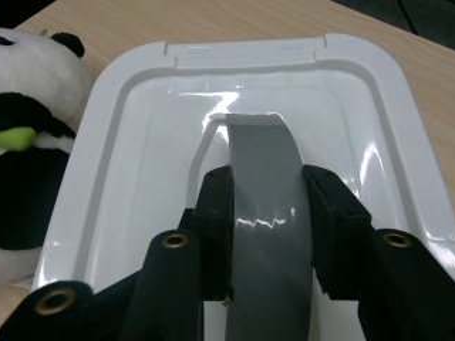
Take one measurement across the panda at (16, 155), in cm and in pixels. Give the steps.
True size ≈ 20.1 cm
Opposite edges: (16, 30), (16, 282)
Size in pixels = 282 - 30 = 252 px
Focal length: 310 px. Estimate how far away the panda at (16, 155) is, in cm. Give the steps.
Depth = focal length * true size / size in pixels = 310 * 20.1 / 252 = 24.7 cm
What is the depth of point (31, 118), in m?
0.21
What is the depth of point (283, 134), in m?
0.13
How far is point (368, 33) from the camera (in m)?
0.36
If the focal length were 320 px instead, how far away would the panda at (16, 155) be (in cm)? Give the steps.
Depth = focal length * true size / size in pixels = 320 * 20.1 / 252 = 25.5 cm
